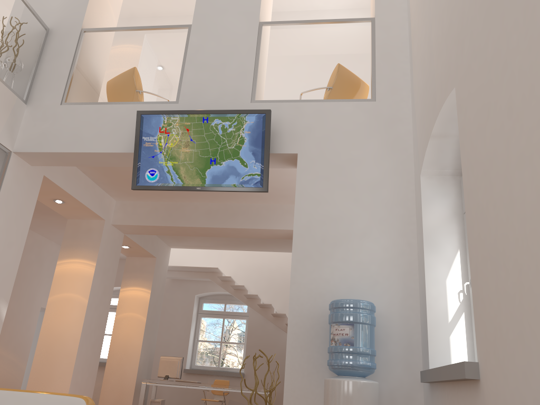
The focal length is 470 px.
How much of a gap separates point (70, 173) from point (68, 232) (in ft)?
4.45

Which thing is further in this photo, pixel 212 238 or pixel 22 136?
pixel 212 238

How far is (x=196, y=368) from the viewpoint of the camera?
34.7 ft

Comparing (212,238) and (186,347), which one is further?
(186,347)

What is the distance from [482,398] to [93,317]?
19.6 ft

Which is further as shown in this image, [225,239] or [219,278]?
[219,278]

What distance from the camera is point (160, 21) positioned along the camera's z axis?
28.2ft

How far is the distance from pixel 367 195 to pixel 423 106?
942mm

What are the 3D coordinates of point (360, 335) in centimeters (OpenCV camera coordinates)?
(69, 101, 356)

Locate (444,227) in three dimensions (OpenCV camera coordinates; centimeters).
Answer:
(146, 21, 390)

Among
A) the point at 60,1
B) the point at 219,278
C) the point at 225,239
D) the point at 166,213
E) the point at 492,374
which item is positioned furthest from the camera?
the point at 219,278

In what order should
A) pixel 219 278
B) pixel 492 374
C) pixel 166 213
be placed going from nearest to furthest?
pixel 492 374 → pixel 166 213 → pixel 219 278

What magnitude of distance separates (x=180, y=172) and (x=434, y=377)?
2921 mm

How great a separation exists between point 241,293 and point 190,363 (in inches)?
83.9

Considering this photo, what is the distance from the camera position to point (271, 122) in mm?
4856

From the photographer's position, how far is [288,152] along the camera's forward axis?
4.70 meters

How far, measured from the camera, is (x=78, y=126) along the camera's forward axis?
516cm

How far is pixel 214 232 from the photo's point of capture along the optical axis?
738cm

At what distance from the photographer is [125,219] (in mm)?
7403

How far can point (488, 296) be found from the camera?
2.17 m

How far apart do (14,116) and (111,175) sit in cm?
163

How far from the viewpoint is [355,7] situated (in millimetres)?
8083

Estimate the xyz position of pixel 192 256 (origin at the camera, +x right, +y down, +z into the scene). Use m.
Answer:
(-1.87, 1.30, 11.23)
